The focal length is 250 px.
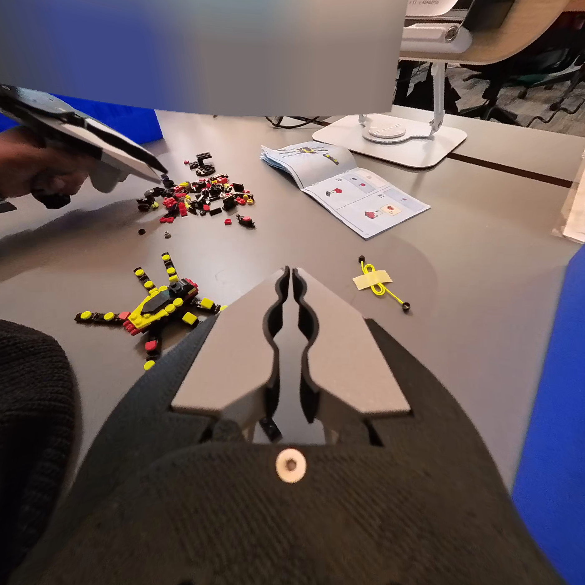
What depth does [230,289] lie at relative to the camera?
0.247 metres

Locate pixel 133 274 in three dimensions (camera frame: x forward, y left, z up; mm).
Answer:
(270, 171, 20)

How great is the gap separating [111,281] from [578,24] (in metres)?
2.116

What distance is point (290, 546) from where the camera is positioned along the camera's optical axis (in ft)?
0.133

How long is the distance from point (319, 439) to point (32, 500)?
0.168m

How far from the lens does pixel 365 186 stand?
1.120 ft

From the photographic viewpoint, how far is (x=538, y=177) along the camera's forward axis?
331 mm

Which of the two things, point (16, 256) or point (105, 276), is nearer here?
point (105, 276)

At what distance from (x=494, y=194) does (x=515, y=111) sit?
2.970m

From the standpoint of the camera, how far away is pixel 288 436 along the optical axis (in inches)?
6.45

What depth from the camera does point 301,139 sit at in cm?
46.8

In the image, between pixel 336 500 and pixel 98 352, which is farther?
pixel 98 352

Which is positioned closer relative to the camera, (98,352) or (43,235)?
(98,352)

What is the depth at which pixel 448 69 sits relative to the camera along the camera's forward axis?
2.143 m

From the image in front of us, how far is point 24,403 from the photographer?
0.158m

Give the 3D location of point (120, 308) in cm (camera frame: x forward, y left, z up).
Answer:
(24.1, 16.5, -1.5)

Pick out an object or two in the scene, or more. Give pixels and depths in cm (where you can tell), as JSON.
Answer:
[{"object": "half-built lego spider", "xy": [161, 308], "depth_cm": 21.2}, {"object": "yellow elastic cord", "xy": [379, 287]}]

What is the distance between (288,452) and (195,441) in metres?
0.022
